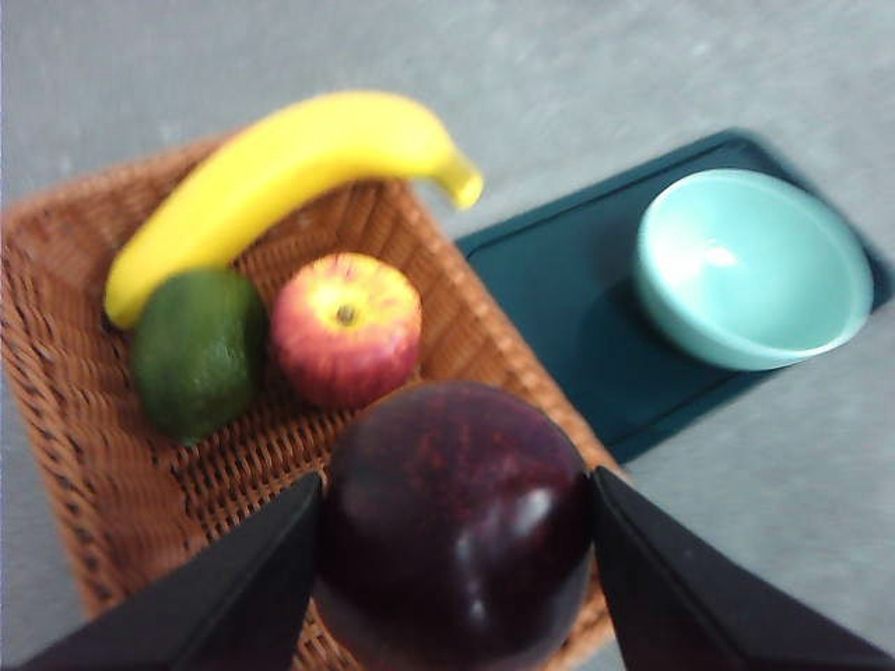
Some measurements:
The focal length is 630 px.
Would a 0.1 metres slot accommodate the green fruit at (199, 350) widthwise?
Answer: yes
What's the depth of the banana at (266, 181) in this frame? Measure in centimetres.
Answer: 30.7 centimetres
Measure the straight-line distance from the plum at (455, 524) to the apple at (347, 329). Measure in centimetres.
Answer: 18.1 centimetres
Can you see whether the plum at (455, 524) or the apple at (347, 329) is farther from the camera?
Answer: the apple
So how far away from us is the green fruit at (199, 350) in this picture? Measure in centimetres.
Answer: 27.5 centimetres
